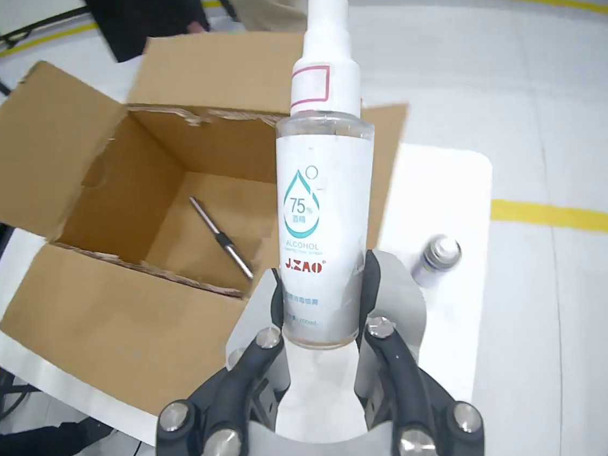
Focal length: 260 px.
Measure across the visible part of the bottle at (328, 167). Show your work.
Real span ~ 3.8 cm
Opposite edges: (276, 167), (371, 167)
Span in the image = 371 - 276 = 95 px
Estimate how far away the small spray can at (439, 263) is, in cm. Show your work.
Real span ~ 3.8 cm
Opposite edges: (423, 251), (448, 271)
Span in the image = sqrt((448 - 423)**2 + (271 - 251)**2) = 32 px
Depth = focal length * real span / span in the image = 260 * 3.8 / 32 = 30.9 cm
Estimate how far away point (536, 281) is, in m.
0.960
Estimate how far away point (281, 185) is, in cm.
10.4
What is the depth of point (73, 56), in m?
1.807
